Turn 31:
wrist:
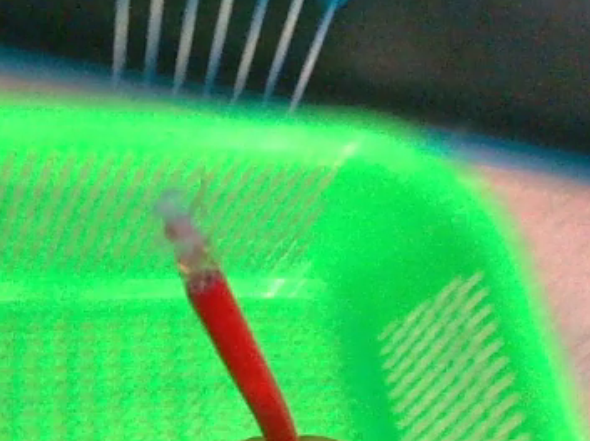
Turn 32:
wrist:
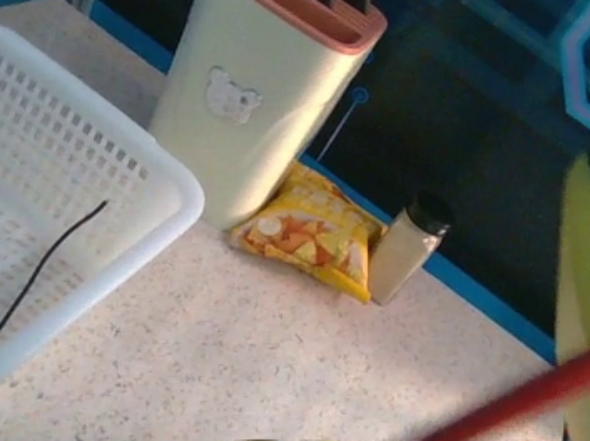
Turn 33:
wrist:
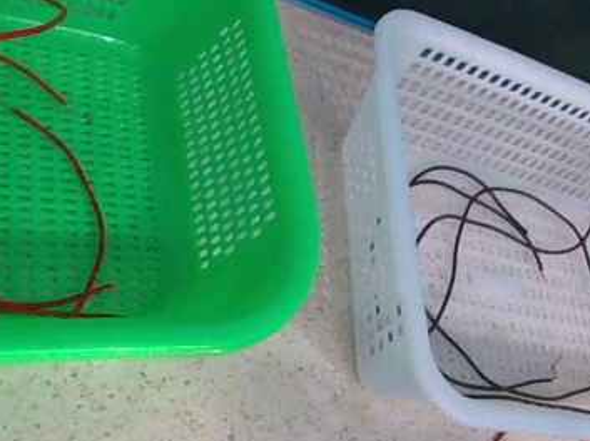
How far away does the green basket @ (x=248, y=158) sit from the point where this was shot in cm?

35.0 cm.

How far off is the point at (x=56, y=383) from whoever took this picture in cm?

32.2 cm.

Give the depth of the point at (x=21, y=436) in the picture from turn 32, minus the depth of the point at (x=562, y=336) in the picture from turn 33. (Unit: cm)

-14.9 cm.

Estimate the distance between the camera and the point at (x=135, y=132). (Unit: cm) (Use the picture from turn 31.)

24.9 cm.

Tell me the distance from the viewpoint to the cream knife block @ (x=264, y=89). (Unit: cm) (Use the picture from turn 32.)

49.5 cm.

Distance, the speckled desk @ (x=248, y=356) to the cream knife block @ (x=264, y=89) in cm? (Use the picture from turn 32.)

20.3 cm.

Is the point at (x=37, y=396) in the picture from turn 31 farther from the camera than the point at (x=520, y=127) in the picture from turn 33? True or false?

False.

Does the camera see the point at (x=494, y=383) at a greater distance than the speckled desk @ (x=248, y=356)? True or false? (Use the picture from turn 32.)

True.

